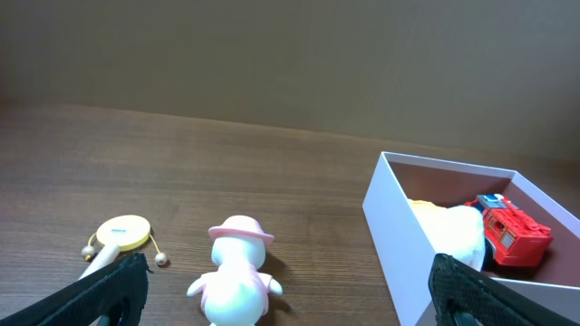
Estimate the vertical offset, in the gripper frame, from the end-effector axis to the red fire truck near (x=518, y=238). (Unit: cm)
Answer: Down 13.5 cm
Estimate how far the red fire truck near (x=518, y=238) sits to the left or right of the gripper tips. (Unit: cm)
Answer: Right 24.2 cm
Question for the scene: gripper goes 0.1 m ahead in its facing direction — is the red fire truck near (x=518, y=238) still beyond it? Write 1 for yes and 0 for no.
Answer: 1
